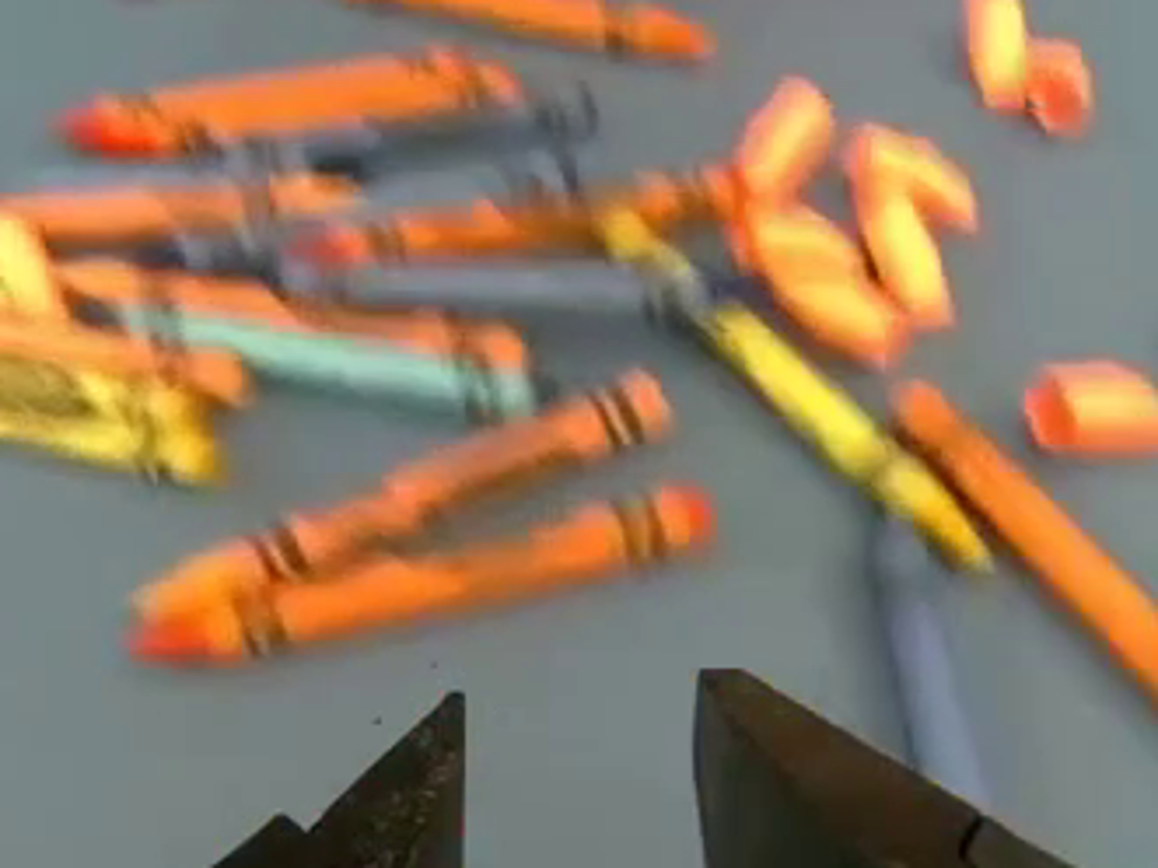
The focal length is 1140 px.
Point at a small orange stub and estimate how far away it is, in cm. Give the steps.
Location: (1093, 404)
Opposite edges: (1102, 362), (1102, 456)
Apparent size = 456 − 362 = 94 px
Real size ≈ 1.6 cm
Distance from the camera = focal length × real size ÷ apparent size = 1140 × 1.6 ÷ 94 = 19.4 cm
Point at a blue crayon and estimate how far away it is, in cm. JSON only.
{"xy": [907, 579], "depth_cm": 16.9}
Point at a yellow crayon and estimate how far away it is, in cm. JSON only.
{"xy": [169, 449], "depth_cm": 19.2}
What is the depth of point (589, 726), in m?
0.165
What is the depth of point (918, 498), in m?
0.177
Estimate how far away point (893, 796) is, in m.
0.078
